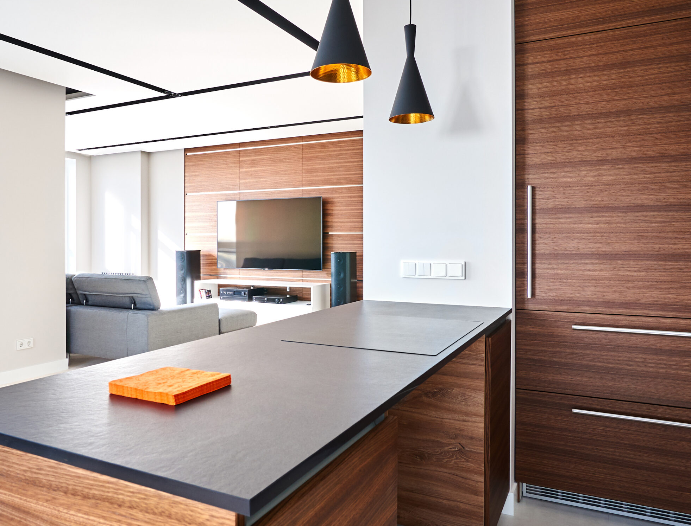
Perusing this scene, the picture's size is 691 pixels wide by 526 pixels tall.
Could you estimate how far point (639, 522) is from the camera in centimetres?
205

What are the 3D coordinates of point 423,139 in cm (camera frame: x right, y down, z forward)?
(34, -54, 230)

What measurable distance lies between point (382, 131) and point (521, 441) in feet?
4.86

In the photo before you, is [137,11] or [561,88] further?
[137,11]

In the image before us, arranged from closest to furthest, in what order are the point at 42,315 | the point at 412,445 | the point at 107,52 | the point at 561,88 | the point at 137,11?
the point at 412,445 → the point at 561,88 → the point at 137,11 → the point at 107,52 → the point at 42,315

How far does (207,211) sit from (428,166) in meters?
5.88

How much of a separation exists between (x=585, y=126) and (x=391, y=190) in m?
0.82

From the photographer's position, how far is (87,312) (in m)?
4.55

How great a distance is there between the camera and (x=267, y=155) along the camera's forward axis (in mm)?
7248

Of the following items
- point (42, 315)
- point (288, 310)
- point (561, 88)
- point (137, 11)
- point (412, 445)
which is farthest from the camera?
point (288, 310)

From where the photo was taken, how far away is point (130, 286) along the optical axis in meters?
4.32

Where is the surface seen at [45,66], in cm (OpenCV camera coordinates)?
(-230, -150, 397)

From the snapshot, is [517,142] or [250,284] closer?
[517,142]

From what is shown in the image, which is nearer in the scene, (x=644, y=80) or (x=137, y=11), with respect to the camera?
(x=644, y=80)

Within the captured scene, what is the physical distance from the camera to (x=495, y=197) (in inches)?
85.2

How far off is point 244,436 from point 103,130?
6.48 metres

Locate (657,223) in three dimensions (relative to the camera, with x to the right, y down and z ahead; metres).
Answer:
(1.16, -0.14, 1.95)

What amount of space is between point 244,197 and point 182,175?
3.69ft

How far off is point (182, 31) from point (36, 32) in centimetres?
93

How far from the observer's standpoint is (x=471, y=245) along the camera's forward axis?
2206mm

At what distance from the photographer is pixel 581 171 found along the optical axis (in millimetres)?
2059

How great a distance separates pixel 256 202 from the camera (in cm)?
728

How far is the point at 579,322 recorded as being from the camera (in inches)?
81.0
